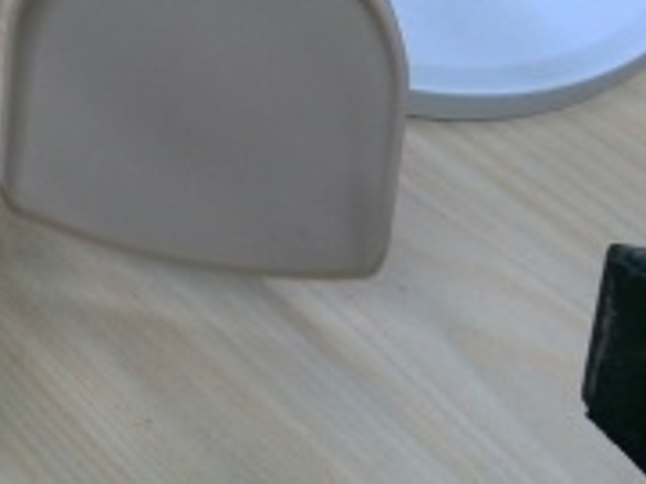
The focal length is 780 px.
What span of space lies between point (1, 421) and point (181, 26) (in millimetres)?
113

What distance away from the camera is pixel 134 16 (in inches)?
6.51

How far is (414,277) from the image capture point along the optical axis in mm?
236

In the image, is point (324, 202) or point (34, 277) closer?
point (324, 202)

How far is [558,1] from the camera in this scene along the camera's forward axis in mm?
278

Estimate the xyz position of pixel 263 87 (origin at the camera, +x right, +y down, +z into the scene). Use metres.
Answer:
(-0.014, -0.035, 0.175)

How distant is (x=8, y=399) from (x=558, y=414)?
0.149 meters

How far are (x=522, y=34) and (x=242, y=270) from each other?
0.439 feet

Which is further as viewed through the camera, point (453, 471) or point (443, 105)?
point (443, 105)

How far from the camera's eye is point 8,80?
0.569 feet

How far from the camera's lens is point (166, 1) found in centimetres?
16.4

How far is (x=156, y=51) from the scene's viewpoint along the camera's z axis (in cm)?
17.0

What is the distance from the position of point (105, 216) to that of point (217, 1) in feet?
0.201

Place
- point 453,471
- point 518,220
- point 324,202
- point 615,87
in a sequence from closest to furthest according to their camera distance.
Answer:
point 324,202, point 453,471, point 518,220, point 615,87

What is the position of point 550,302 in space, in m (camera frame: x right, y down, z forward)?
(0.064, 0.018, 0.239)

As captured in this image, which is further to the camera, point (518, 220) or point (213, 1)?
point (518, 220)

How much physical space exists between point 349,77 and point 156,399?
3.91 inches

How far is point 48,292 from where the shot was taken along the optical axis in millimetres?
215

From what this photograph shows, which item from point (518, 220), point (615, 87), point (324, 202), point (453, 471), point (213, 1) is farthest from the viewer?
point (615, 87)

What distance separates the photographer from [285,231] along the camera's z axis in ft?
0.636

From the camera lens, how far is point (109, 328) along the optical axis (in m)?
0.214

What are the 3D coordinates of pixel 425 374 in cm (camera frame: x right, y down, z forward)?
(2.7, 3.7, 22.3)

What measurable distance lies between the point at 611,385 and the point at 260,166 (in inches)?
4.04
